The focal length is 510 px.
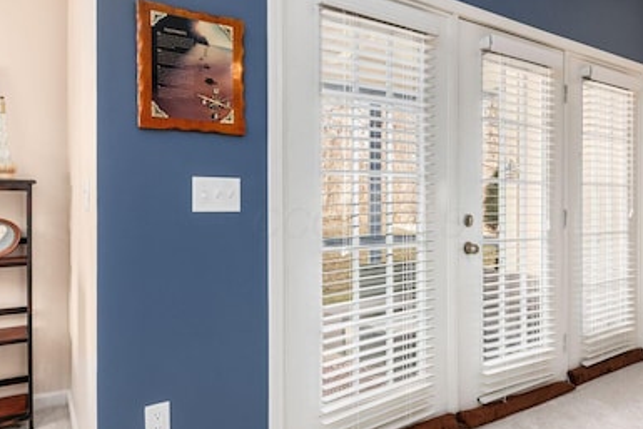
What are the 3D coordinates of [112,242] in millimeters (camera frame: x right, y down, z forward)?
(-658, 92, 1680)

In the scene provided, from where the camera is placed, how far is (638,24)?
139 inches

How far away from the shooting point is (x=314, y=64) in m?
2.05

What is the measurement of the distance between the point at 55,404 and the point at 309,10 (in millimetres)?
2506

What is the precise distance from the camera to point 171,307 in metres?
1.77

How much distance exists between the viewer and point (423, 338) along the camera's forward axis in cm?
235

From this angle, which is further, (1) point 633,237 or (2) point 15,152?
(1) point 633,237

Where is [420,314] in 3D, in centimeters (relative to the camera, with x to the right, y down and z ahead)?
(46, 47, 234)

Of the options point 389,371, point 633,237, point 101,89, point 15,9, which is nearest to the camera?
point 101,89

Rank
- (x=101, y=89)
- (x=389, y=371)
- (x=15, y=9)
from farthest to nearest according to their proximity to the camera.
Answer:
(x=15, y=9), (x=389, y=371), (x=101, y=89)

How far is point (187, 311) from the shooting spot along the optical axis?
1802 millimetres

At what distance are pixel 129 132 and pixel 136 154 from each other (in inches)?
2.8

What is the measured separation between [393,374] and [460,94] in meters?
1.39

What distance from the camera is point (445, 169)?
2.42 metres

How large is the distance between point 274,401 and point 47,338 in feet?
5.42

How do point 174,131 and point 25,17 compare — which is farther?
point 25,17

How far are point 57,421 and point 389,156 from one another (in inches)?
85.4

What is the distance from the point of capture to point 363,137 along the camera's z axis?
2159 millimetres

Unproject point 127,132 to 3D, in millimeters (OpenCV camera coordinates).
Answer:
(-620, -264, 1708)

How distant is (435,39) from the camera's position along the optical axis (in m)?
2.39

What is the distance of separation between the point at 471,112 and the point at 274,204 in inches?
47.2

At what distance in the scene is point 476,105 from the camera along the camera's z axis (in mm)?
2544

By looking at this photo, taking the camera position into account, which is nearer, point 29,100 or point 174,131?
point 174,131
